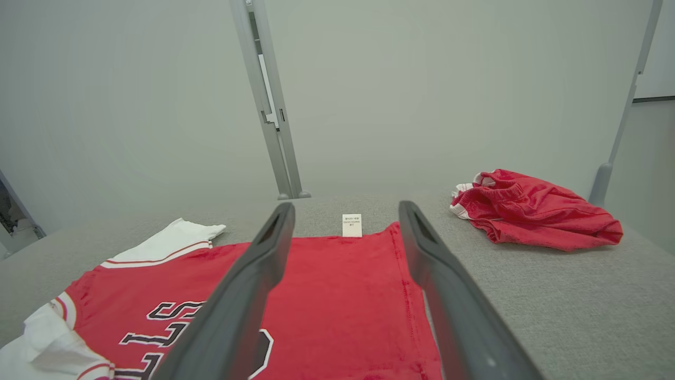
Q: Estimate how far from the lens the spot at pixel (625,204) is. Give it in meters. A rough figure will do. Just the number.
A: 0.77
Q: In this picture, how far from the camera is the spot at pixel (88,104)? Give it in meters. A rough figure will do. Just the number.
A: 0.75
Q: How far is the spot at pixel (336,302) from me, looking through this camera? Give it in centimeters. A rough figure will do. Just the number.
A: 26
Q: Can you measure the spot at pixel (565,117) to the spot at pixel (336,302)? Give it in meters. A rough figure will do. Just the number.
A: 0.84
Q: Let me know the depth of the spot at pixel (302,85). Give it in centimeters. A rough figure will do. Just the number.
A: 71
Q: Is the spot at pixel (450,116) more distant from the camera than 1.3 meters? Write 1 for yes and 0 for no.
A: 0
